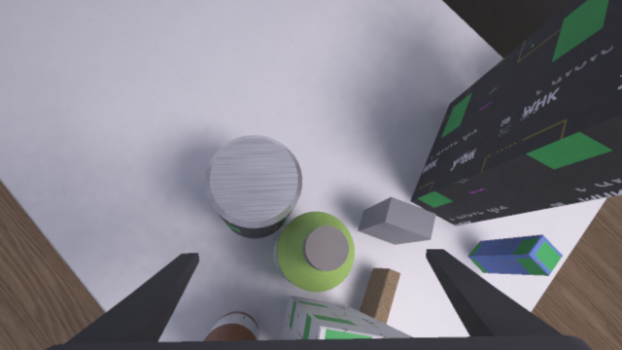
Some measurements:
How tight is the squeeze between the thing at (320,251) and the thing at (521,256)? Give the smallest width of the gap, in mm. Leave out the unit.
164
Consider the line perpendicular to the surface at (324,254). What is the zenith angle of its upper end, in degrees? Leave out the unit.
0
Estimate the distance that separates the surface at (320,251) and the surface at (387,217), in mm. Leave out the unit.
93
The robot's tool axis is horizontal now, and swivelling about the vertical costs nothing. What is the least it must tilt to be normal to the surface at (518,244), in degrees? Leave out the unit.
0
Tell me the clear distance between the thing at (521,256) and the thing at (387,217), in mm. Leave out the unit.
88
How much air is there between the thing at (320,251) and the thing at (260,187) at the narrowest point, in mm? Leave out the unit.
4
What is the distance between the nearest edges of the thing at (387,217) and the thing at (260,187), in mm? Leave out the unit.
80
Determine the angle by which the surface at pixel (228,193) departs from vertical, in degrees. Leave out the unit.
90
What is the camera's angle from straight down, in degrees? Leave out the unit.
18
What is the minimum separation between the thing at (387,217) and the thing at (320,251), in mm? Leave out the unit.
36
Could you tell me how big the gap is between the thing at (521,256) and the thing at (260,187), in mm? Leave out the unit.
215
